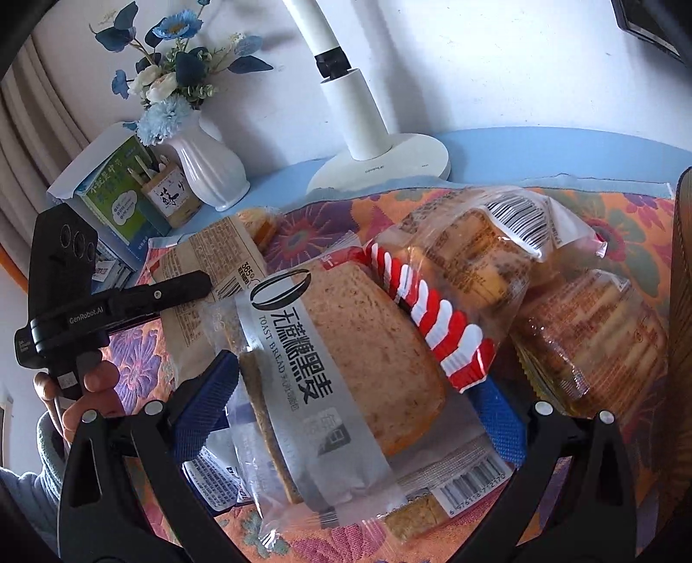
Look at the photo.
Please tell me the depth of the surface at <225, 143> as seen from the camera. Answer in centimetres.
39.5
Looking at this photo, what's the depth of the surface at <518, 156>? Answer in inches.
8.4
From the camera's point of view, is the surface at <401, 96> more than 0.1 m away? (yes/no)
Yes
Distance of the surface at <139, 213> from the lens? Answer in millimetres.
433
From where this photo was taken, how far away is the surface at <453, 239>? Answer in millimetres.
100
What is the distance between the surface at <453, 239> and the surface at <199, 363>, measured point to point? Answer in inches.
5.9
